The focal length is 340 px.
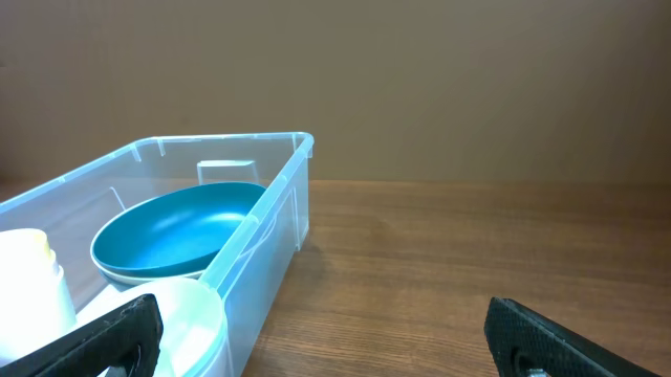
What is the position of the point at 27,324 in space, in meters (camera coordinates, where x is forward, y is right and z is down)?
(0.249, -0.224, 0.101)

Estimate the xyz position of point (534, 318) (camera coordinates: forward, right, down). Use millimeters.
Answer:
(76, 46, 30)

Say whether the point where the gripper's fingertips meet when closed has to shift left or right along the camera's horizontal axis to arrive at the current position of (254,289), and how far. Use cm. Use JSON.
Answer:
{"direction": "left", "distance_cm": 6.8}

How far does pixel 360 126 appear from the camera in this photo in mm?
600

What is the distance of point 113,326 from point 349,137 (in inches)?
22.00

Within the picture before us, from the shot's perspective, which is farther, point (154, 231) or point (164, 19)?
point (164, 19)

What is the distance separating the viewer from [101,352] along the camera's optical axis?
6.9 cm

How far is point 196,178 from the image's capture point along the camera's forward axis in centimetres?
51.5

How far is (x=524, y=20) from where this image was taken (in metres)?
0.480

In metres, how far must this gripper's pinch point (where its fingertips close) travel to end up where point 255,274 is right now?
0.216

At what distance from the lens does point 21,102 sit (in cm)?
72.7

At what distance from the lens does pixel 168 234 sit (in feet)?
1.485

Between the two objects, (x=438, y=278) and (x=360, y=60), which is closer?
(x=438, y=278)

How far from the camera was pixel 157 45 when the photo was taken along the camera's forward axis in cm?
60.9

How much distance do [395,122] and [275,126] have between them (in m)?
0.220

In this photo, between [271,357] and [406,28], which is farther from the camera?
[406,28]

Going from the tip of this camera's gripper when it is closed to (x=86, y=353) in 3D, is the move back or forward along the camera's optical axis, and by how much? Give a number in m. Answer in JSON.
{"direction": "back", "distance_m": 0.029}

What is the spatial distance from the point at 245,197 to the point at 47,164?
644mm

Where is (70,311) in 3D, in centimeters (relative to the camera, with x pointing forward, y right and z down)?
(28.0, -21.8, 10.4)

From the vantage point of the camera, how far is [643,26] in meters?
0.457

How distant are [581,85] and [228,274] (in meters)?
0.564

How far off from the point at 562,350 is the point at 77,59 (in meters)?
0.848

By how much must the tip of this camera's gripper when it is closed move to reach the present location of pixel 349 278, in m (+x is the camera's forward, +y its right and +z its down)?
(0.299, 0.020, 0.070)

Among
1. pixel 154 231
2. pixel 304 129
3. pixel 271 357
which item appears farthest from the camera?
pixel 304 129

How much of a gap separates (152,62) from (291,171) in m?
0.449

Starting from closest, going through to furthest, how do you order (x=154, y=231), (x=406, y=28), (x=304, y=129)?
(x=154, y=231) < (x=406, y=28) < (x=304, y=129)

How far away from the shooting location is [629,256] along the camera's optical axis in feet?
1.278
